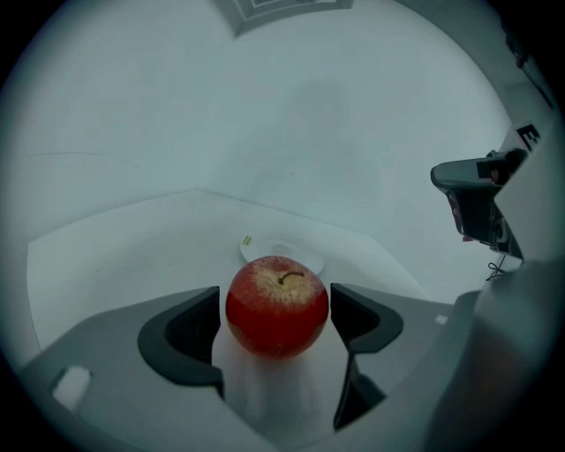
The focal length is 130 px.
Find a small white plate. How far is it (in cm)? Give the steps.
Location: (253, 247)
Edges: (240, 244), (322, 259)
Size in pixels = sqrt((322 - 240)^2 + (259 - 244)^2) = 83 px
True size ≈ 16.0 cm
Distance from the camera = focal length * true size / size in pixels = 130 * 16.0 / 83 = 25.1 cm
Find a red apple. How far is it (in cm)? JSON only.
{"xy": [277, 308], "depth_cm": 5.7}
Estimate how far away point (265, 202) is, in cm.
52.4
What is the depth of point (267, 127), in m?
0.439
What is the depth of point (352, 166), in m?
0.452
